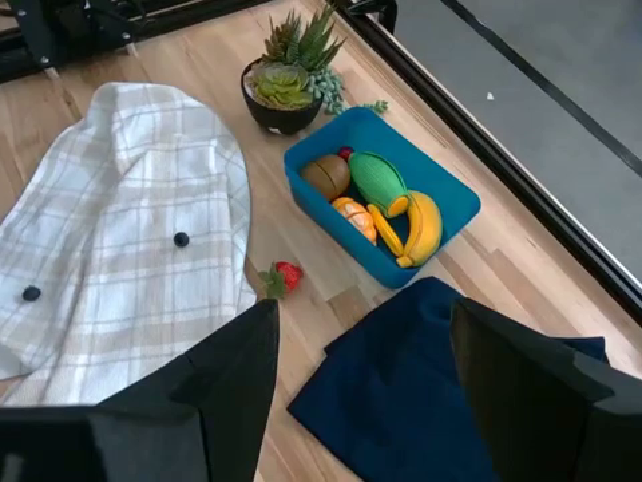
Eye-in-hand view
Operator: From the camera's view, is it untrue that the red berry at column 282, row 279 is not to the left of the teal tupperware at column 438, row 186?
Robot: Yes
Operator: Is it untrue that the red berry at column 282, row 279 is not left of the teal tupperware at column 438, row 186?
Robot: Yes
Operator: If the image is covered over from the bottom upward, is the teal tupperware at column 438, row 186 hidden before the red berry at column 282, row 279?
Robot: No
